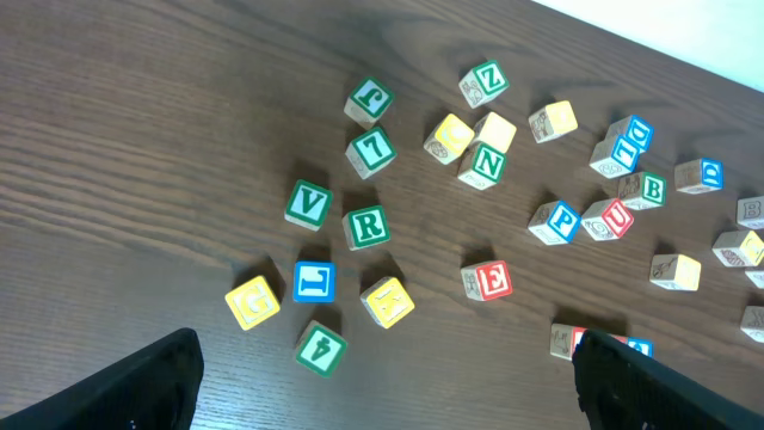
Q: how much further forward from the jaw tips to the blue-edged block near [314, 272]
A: 7.0in
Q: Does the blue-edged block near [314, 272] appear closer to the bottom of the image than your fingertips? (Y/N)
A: N
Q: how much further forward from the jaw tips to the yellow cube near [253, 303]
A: 6.1in
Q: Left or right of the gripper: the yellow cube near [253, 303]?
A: left
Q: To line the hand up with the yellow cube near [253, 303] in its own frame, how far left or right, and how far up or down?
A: 3.8in left, then 4.4in down
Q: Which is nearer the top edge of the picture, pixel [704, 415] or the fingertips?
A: the fingertips
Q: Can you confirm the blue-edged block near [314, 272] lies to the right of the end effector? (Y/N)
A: N
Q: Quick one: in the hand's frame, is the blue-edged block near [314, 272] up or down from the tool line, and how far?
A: 3.9in down
